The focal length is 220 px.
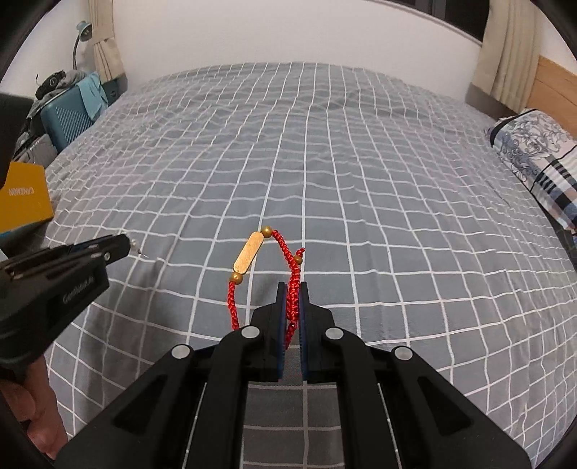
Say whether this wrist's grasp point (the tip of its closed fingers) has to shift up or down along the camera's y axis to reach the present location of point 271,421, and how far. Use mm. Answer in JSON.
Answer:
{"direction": "down", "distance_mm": 105}

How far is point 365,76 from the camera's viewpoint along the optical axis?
2.124 feet

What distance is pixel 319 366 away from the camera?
0.067m

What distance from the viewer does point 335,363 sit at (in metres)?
0.068

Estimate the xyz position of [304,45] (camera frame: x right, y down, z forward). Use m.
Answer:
(0.039, -0.767, 0.656)

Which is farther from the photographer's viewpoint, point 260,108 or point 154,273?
point 260,108

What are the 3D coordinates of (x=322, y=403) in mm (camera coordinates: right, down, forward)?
(21, 130, 135)

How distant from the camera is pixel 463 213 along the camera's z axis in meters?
0.292

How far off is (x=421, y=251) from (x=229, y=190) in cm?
26.6

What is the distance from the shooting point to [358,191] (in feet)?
1.025

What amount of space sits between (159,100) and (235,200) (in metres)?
0.683

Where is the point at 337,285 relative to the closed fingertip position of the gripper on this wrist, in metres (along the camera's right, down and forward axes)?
(0.039, 0.011, 0.076)

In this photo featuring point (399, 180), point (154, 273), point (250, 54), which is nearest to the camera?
point (154, 273)

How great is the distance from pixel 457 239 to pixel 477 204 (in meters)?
0.143

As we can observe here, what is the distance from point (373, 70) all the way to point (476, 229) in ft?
2.680

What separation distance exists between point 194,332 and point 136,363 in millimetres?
71

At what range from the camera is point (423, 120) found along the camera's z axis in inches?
21.55

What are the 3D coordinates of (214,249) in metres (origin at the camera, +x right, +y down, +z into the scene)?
(-0.086, 0.015, 0.227)

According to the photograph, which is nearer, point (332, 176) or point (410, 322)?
point (410, 322)

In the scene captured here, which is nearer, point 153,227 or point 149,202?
point 153,227

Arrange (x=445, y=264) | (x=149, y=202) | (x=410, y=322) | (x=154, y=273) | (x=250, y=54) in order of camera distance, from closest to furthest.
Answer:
(x=410, y=322) < (x=154, y=273) < (x=445, y=264) < (x=149, y=202) < (x=250, y=54)

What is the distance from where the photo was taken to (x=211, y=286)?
197mm

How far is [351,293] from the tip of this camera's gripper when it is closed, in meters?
0.089

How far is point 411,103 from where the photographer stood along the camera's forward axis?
57.8 centimetres

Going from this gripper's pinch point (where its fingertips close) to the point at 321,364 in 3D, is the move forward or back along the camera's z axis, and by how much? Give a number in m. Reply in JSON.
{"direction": "back", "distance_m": 0.062}

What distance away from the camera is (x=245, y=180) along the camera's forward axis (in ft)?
1.037

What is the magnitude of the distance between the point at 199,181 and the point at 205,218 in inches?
3.57
